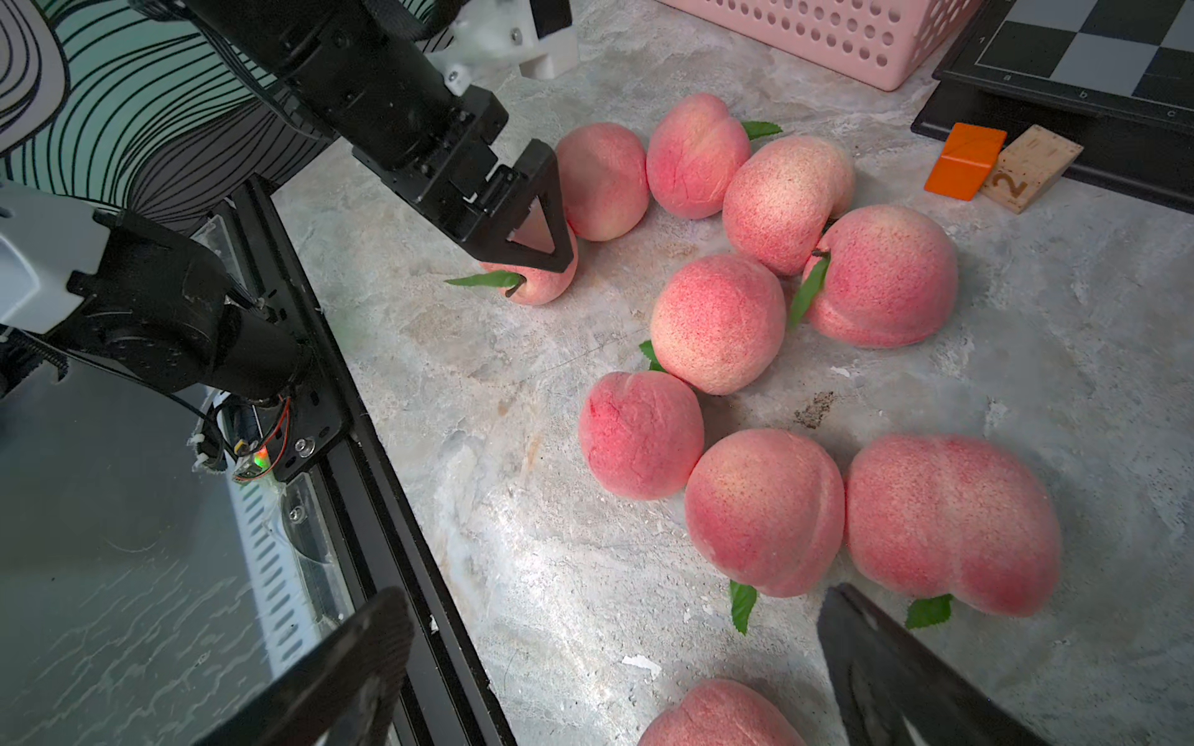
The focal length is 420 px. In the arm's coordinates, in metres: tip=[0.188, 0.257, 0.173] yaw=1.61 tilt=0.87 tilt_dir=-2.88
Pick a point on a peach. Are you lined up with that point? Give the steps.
Peach: at (951, 521)
Going straight down, the gripper lands at: (683, 572)
Error right in the image ~ 0.115 m
Error up in the image ~ 0.023 m
Image right, in the arm's axes = (cos(yaw), sin(yaw)) = (cos(1.61), sin(1.61)) = (-0.039, 0.999)
Image up, in the arm's axes = (-sin(yaw), cos(yaw)) = (-0.999, -0.039)
Move = error right * image right + error up * image up = 0.115 * (-0.039, 0.999) + 0.023 * (-0.999, -0.039) = (-0.027, 0.114) m
New position = tip + move = (0.188, 0.257) + (-0.027, 0.114) = (0.161, 0.371) m
Length of the move = sqrt((-0.027)**2 + 0.114**2) = 0.117 m
Lined up (within 0.02 m)? 0.117 >= 0.02, so no
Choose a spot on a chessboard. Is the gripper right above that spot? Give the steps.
Chessboard: at (1079, 55)
Going straight down, the gripper lands at: (683, 572)
Error right in the image ~ 0.262 m
Error up in the image ~ 0.276 m
Image right, in the arm's axes = (cos(yaw), sin(yaw)) = (cos(1.61), sin(1.61)) = (-0.039, 0.999)
Image up, in the arm's axes = (-sin(yaw), cos(yaw)) = (-0.999, -0.039)
Move = error right * image right + error up * image up = 0.262 * (-0.039, 0.999) + 0.276 * (-0.999, -0.039) = (-0.286, 0.251) m
New position = tip + move = (0.188, 0.257) + (-0.286, 0.251) = (-0.098, 0.508) m
Length of the move = sqrt((-0.286)**2 + 0.251**2) = 0.381 m
Lined up (within 0.02 m)? 0.381 >= 0.02, so no
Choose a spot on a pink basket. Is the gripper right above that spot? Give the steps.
Pink basket: at (868, 40)
Going straight down, the gripper lands at: (683, 572)
Error right in the image ~ 0.159 m
Error up in the image ~ 0.339 m
Image right, in the arm's axes = (cos(yaw), sin(yaw)) = (cos(1.61), sin(1.61)) = (-0.039, 0.999)
Image up, in the arm's axes = (-sin(yaw), cos(yaw)) = (-0.999, -0.039)
Move = error right * image right + error up * image up = 0.159 * (-0.039, 0.999) + 0.339 * (-0.999, -0.039) = (-0.345, 0.146) m
New position = tip + move = (0.188, 0.257) + (-0.345, 0.146) = (-0.157, 0.403) m
Length of the move = sqrt((-0.345)**2 + 0.146**2) = 0.375 m
Lined up (within 0.02 m)? 0.375 >= 0.02, so no
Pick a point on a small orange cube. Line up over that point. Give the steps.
Small orange cube: at (967, 159)
Going straight down, the gripper lands at: (683, 572)
Error right in the image ~ 0.194 m
Error up in the image ~ 0.226 m
Image right, in the arm's axes = (cos(yaw), sin(yaw)) = (cos(1.61), sin(1.61)) = (-0.039, 0.999)
Image up, in the arm's axes = (-sin(yaw), cos(yaw)) = (-0.999, -0.039)
Move = error right * image right + error up * image up = 0.194 * (-0.039, 0.999) + 0.226 * (-0.999, -0.039) = (-0.233, 0.185) m
New position = tip + move = (0.188, 0.257) + (-0.233, 0.185) = (-0.045, 0.442) m
Length of the move = sqrt((-0.233)**2 + 0.185**2) = 0.298 m
Already lined up (within 0.02 m)? 0.298 >= 0.02, so no
